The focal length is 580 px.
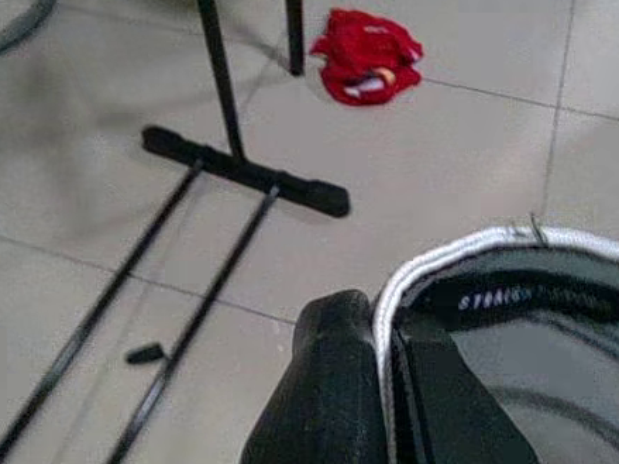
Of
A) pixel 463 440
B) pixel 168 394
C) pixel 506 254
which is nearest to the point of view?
pixel 463 440

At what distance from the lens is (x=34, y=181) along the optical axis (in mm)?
1035

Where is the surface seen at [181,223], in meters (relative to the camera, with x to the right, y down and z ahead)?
(-0.215, -0.014, 0.967)

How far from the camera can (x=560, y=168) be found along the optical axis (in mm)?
986

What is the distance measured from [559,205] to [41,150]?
0.927 metres

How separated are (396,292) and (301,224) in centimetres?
86.7

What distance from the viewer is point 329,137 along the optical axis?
104.8 cm

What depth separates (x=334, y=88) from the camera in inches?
43.10

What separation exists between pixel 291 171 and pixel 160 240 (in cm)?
25.3

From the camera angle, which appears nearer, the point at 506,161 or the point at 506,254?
the point at 506,254

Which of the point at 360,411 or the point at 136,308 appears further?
the point at 136,308

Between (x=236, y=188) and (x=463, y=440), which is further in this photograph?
(x=236, y=188)

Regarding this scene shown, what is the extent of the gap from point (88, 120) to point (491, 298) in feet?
3.680

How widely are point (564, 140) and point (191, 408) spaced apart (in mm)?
783

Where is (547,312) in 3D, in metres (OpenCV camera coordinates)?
(0.045, 0.015, 0.106)

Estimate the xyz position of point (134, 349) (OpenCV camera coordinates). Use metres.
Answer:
(-0.263, 0.177, 0.860)

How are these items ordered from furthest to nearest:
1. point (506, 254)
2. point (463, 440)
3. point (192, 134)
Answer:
1. point (192, 134)
2. point (506, 254)
3. point (463, 440)

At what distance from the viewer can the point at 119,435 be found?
0.796m

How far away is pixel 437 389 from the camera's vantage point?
6.9 centimetres

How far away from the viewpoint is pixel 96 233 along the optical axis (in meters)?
0.968

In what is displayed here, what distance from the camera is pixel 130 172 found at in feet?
3.381

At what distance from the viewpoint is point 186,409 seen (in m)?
0.805
